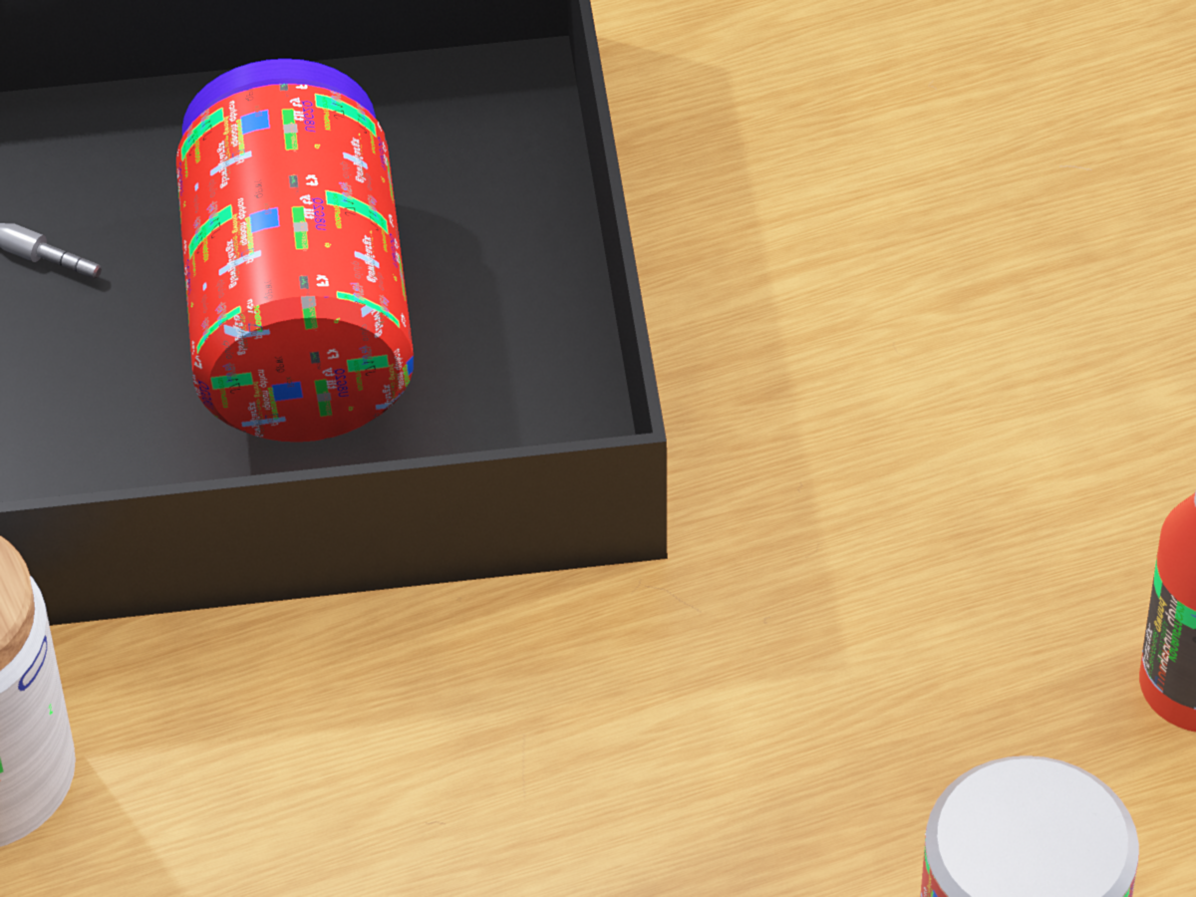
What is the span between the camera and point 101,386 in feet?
5.462

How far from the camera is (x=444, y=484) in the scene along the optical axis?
155.3 centimetres

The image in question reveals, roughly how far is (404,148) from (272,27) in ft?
0.267

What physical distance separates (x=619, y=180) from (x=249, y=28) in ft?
0.717

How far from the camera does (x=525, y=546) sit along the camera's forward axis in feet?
5.214

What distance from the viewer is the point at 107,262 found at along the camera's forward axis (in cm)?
170.8

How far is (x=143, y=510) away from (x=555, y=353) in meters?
0.214

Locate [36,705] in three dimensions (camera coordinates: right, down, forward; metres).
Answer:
(-0.207, 0.095, 1.477)

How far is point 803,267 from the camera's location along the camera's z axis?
170.4 centimetres

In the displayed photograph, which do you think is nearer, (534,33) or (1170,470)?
(1170,470)

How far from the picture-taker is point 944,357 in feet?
5.483

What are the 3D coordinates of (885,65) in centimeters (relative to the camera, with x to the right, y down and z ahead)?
(12.8, -17.0, 177.8)

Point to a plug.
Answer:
(39,249)

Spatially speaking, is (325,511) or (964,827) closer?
(964,827)

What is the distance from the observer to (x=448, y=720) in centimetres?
155.9

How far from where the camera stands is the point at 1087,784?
1.403m

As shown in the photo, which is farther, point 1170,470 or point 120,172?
point 120,172

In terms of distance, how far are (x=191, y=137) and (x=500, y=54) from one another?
0.183 metres
